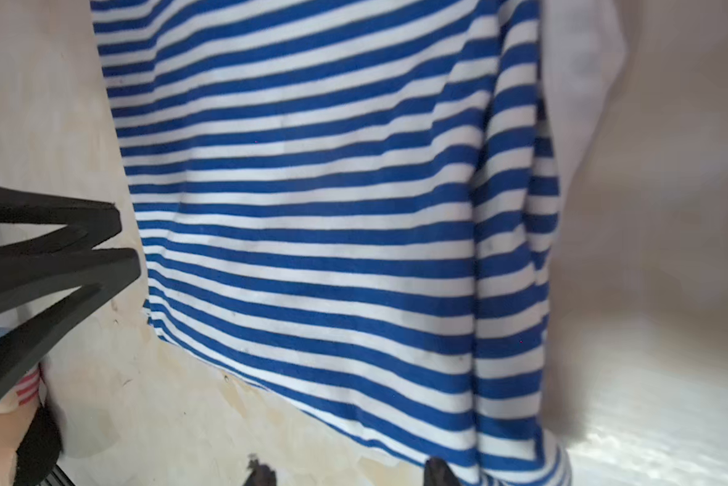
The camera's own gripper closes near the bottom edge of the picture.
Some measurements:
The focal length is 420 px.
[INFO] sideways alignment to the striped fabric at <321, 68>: 0.8 centimeters left
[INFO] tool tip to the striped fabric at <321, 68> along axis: 10.1 centimeters
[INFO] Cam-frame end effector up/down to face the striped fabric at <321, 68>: up
